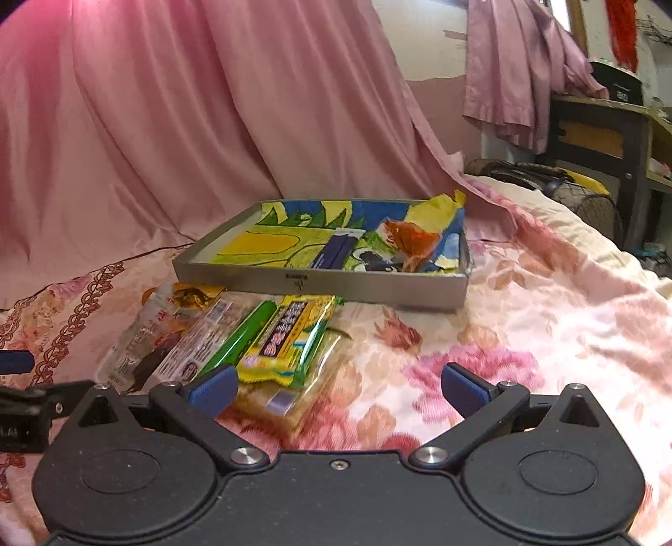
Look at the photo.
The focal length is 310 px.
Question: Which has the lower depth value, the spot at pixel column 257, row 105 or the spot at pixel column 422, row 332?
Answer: Looks like the spot at pixel column 422, row 332.

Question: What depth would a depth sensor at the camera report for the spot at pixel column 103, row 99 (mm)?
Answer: The depth is 358 mm.

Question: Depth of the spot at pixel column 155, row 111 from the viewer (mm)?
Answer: 430 mm from the camera.

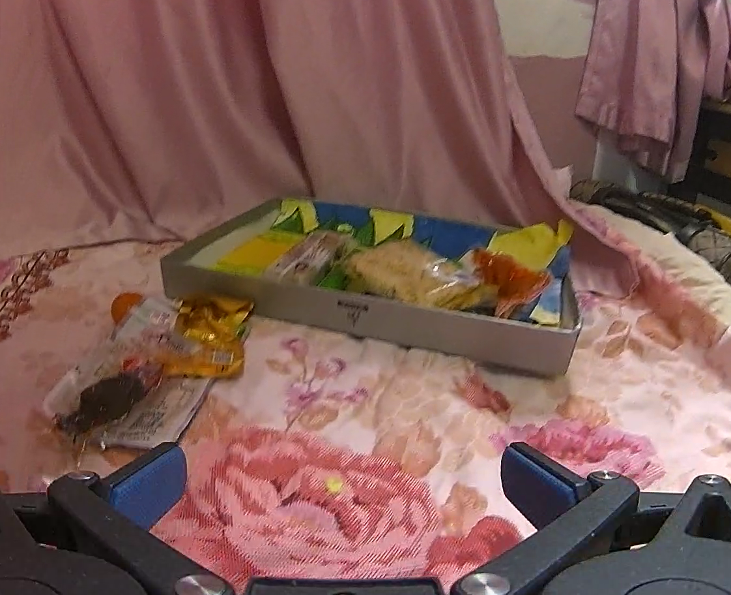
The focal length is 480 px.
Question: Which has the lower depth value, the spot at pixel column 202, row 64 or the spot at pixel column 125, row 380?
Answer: Looks like the spot at pixel column 125, row 380.

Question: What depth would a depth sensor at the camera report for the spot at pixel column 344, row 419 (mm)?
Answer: The depth is 292 mm.

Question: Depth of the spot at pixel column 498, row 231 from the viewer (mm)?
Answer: 556 mm from the camera.

